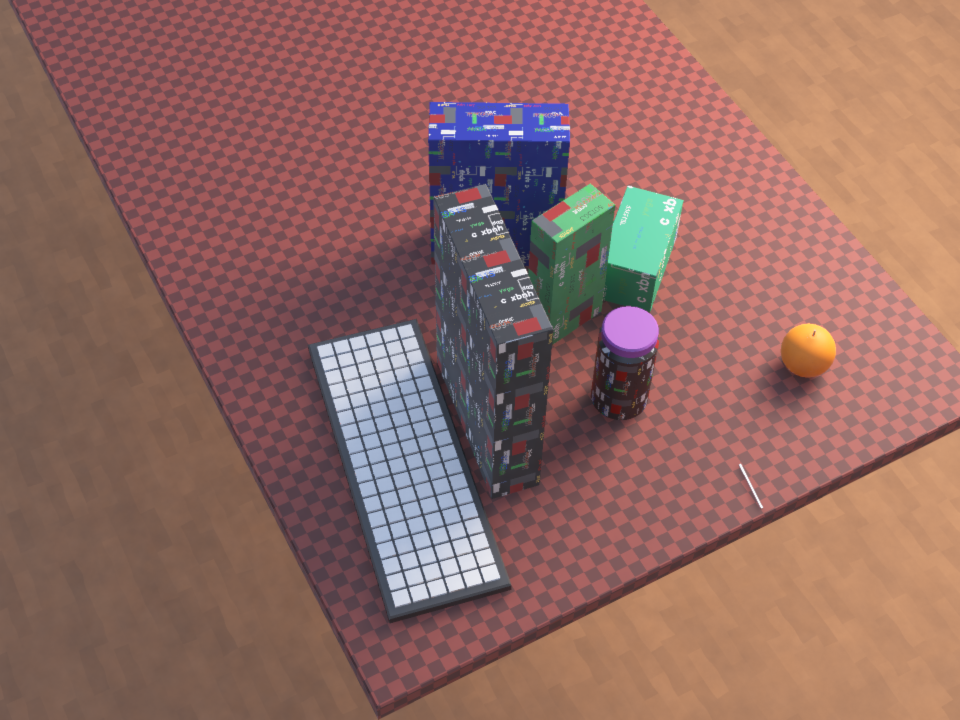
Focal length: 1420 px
- Let me know the depth of the box at (491, 339). No need to be exact.
- About 1.3 metres
- Tell me how far it is between the box at (491, 339) and the spot at (887, 403). No need to be exact.
- About 0.5 metres
- For my depth test, please say which of the spot at (155, 334) and the keyboard at (407, 472) is the farther object.
- The spot at (155, 334)
- Is distance camera to the spot at (457, 560) smaller than 2.3 metres? True or false?
- True
- What margin of depth does the spot at (874, 150) have over the spot at (378, 520)? No need to be exact.
- About 1.4 metres
- I'd like the distance from the camera to the spot at (887, 403). No need to be exact.
- About 1.6 metres
- The spot at (222, 86) and the spot at (944, 699): which one is nearer to the camera?
- The spot at (222, 86)
